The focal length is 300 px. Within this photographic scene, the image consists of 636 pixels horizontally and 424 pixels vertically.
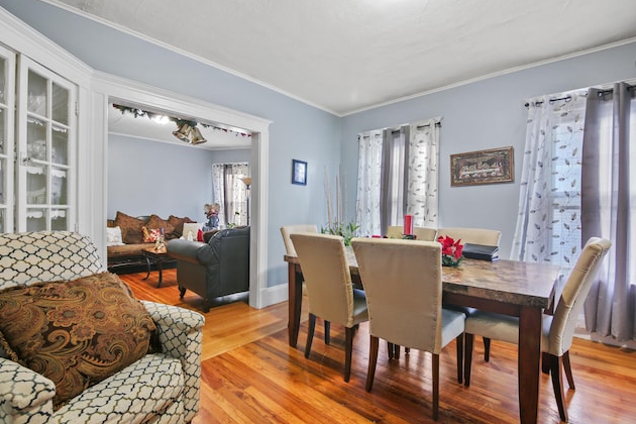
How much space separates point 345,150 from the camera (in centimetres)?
442

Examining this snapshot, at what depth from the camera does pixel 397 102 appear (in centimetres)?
386

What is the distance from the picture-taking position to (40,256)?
4.48 ft

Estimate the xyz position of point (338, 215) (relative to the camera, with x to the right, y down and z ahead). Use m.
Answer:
(0.30, 0.05, 4.31)

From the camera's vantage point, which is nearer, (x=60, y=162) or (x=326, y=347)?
(x=60, y=162)

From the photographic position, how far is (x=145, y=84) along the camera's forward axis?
7.95 ft

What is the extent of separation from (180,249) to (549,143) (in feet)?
13.2

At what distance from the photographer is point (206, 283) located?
3243 mm

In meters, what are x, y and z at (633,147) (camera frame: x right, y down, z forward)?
(2.53, -0.51, 2.39)

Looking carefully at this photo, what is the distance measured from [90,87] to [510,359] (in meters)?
3.70

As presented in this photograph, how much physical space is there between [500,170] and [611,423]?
217 cm

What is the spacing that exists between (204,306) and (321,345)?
156 centimetres

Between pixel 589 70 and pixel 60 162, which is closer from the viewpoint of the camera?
pixel 60 162

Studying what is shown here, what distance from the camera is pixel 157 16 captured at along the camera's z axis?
2.19 meters

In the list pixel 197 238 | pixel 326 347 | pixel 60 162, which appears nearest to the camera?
pixel 60 162

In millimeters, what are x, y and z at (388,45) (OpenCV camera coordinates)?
(604, -1430, 2557)

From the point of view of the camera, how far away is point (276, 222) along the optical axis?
3.57 meters

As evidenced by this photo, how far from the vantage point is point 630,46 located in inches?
96.5

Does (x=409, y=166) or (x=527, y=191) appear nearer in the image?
(x=527, y=191)

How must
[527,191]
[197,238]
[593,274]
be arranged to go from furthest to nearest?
[197,238]
[527,191]
[593,274]

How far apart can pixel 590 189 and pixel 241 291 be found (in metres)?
3.58

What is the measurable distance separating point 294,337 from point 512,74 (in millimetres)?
3289

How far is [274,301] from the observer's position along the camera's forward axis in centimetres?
353
